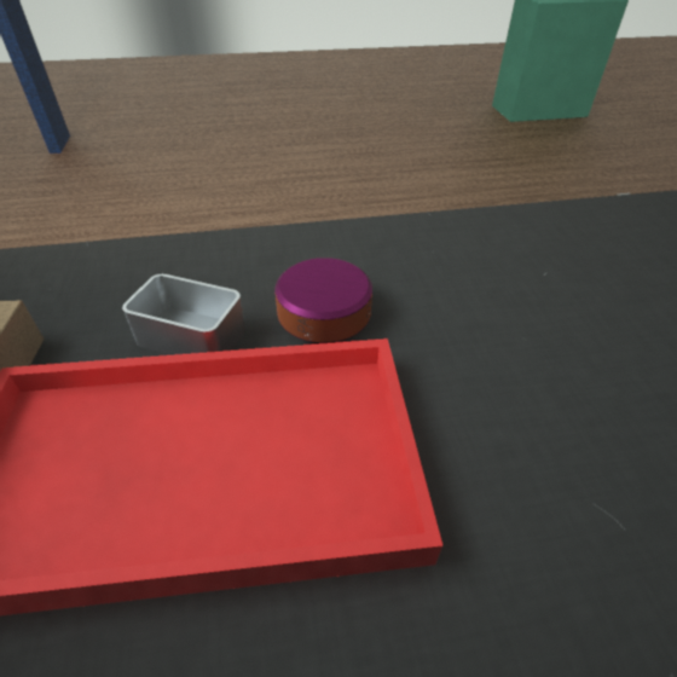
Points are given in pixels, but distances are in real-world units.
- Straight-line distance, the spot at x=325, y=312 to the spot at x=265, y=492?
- 151 millimetres.
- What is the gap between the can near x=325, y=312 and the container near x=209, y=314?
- 30 millimetres.
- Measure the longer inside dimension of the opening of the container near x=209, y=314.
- 80 millimetres.
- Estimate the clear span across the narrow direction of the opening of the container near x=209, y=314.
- 49 millimetres.
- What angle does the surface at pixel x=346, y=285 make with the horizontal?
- 0°.
